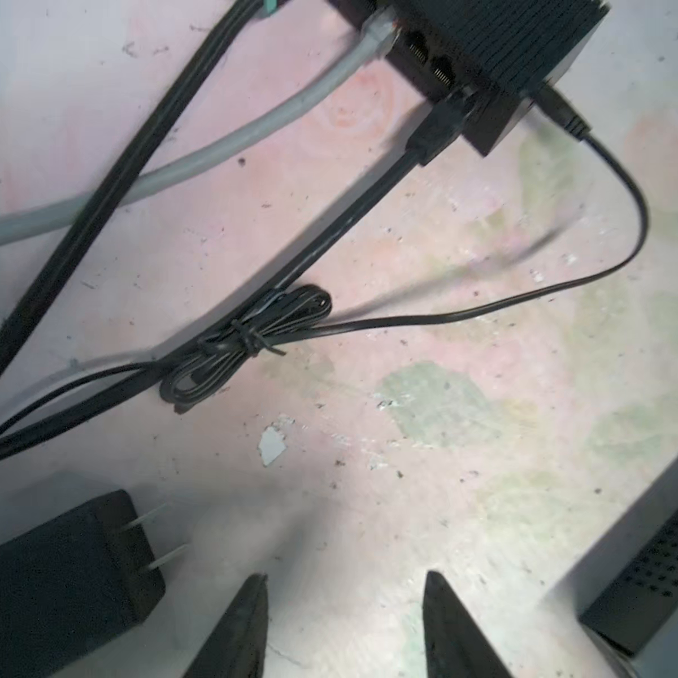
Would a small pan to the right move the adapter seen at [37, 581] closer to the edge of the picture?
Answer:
yes
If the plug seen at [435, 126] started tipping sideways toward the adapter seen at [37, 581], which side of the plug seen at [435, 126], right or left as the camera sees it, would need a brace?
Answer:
left
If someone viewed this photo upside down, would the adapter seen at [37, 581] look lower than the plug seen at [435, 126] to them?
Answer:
no
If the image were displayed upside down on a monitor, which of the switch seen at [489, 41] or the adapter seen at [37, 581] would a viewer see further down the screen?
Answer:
the switch
